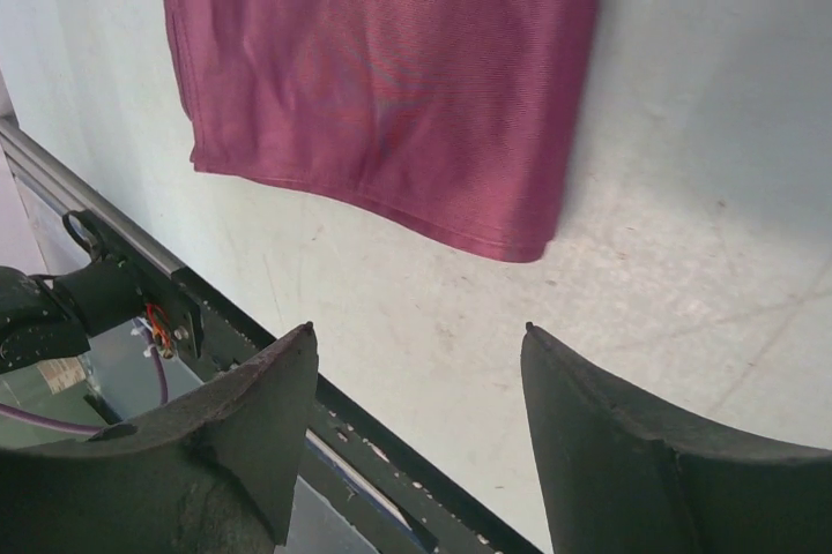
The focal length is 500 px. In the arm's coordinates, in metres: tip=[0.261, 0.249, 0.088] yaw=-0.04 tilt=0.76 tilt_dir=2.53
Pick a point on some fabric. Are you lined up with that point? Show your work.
Fabric: pixel (384, 104)
Where the gripper would land if lowered straight down: (533, 249)
Error right in the picture ≈ -0.077 m
Error up in the picture ≈ 0.047 m
Picture right, in the arm's axes = (cos(yaw), sin(yaw)) = (cos(-0.04), sin(-0.04)) = (0.999, -0.040)
Picture up, in the arm's axes = (-sin(yaw), cos(yaw)) = (0.040, 0.999)
Move = error right × picture right + error up × picture up = -0.077 × (0.999, -0.040) + 0.047 × (0.040, 0.999) = (-0.075, 0.050) m
Goal = tip + move = (0.261, 0.249) + (-0.075, 0.050) = (0.186, 0.299) m
Length of the move = √((-0.075)² + 0.050²) = 0.090 m
Lined up (within 0.02 m)? 0.090 ≥ 0.02, so no
